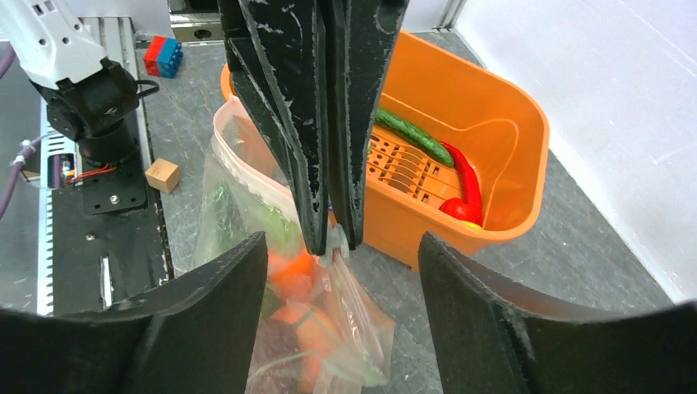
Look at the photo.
Prompt: Of point [507, 143] and point [486, 364], which sits deeper in the scene?
Response: point [507, 143]

Prompt: Which is farther out, point [564, 351] or point [576, 204]?
Response: point [576, 204]

Prompt: Given point [449, 47] and point [330, 174], return the one closer to the camera.
Response: point [330, 174]

